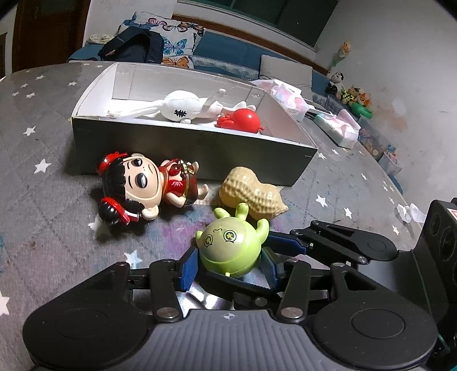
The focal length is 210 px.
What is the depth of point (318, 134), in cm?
50.8
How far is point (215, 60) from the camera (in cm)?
159.5
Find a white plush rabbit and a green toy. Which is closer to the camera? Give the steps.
White plush rabbit: at (181, 106), depth ≈ 27.1 cm
Green toy: at (229, 245), depth ≈ 14.0 cm
Depths: 14.0 < 27.1
Answer: green toy
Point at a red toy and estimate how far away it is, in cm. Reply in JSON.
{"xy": [243, 120], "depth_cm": 29.6}
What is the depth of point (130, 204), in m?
0.147
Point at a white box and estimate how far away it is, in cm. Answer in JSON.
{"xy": [278, 155], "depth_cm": 23.9}
